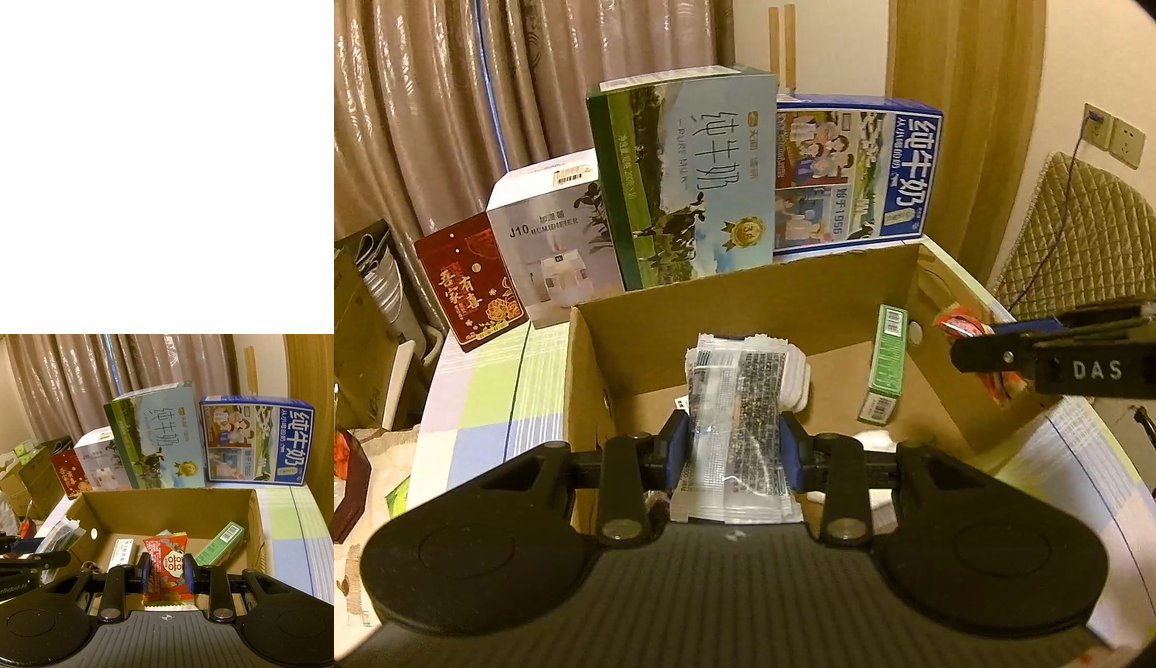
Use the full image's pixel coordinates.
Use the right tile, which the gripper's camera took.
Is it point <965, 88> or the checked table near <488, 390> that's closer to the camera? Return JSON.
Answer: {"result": "checked table near <488, 390>"}
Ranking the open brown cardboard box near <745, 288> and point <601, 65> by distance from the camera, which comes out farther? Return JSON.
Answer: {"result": "point <601, 65>"}
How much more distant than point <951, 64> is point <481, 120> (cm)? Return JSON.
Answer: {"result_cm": 42.0}
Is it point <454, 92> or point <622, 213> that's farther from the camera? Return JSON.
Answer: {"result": "point <454, 92>"}
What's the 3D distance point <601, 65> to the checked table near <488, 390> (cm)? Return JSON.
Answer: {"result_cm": 109.4}
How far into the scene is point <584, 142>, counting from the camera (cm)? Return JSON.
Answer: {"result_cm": 113.3}
